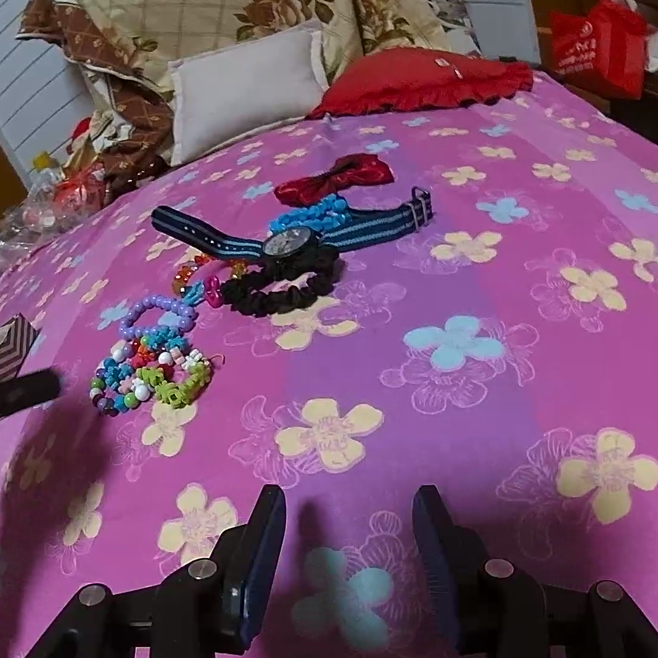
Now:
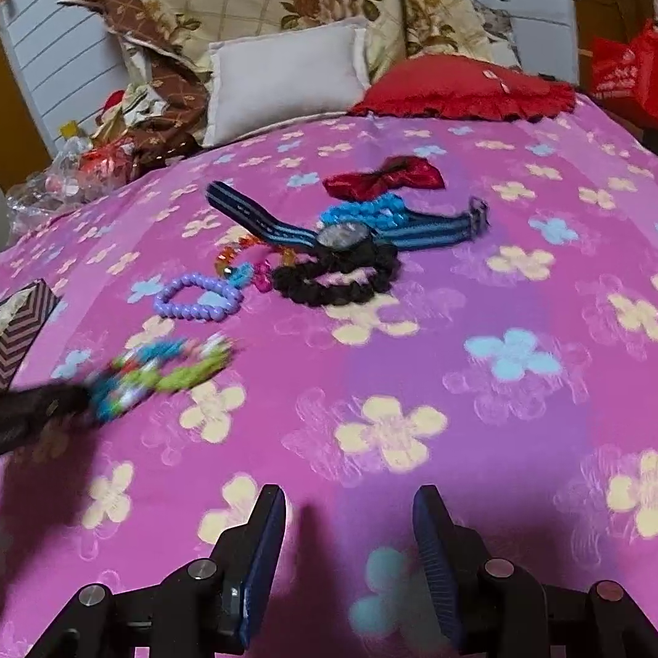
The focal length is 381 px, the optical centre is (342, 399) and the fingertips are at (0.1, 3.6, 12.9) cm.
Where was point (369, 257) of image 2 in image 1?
[312, 261]
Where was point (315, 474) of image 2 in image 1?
[257, 479]
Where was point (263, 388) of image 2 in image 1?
[212, 401]
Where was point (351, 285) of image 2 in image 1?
[290, 291]
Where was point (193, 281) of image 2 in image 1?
[153, 303]
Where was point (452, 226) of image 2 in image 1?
[393, 219]
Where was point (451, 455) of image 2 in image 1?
[389, 451]
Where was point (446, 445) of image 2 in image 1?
[382, 441]
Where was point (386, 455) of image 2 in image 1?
[323, 456]
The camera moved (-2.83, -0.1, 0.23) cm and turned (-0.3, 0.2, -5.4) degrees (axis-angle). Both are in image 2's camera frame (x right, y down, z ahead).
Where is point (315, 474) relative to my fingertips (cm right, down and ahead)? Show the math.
Same point in image 1: (257, 479)
Lens distortion: small
With the camera's turn undone = (257, 479) rotated by (0.3, -0.2, 5.4) degrees = (249, 469)
Parallax in x = 249 − 315 = -66 px
Pixels from centre = 249 − 342 = -93 px
Depth = (focal length × move right − pixels from centre × move ahead) / parallax = (381 × (-2.83) − (-93) × 0.23) / (-66) = (-1078.23 − (-21.39)) / (-66) = -1056.84 / (-66) = 16.0 cm
Right of the camera = (x − centre x) × depth / focal length = (315 − 342) × 16.0 / 381 = -1.1 cm
Down from the camera = (y − centre y) × depth / focal length = (474 − 399) × 16.0 / 381 = 3.1 cm
From the fingertips = (right, down, depth) − fingertips = (-1.1, 3.1, 16.0) − (0.1, 3.6, 12.9) = (-1.2, -0.5, 3.1) cm
Between the fingers? no
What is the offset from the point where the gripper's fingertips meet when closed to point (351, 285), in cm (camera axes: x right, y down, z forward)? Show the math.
Same point in image 1: (290, 291)
Lens distortion: small
With the camera's turn undone = (290, 291) rotated by (0.3, -0.2, 5.4) degrees = (299, 284)
Parallax in x = 299 − 351 = -52 px
Pixels from centre = 299 − 342 = -43 px
Depth = (focal length × move right − pixels from centre × move ahead) / parallax = (381 × (-2.83) − (-43) × 0.23) / (-52) = (-1078.23 − (-9.89)) / (-52) = -1068.34 / (-52) = 20.5 cm
Right of the camera ≈ 0.5 cm
Down from the camera ≈ -6.4 cm
From the fingertips = (right, down, depth) − fingertips = (0.5, -6.4, 20.5) − (0.1, 3.6, 12.9) = (0.4, -10.0, 7.6) cm
Between the fingers? no
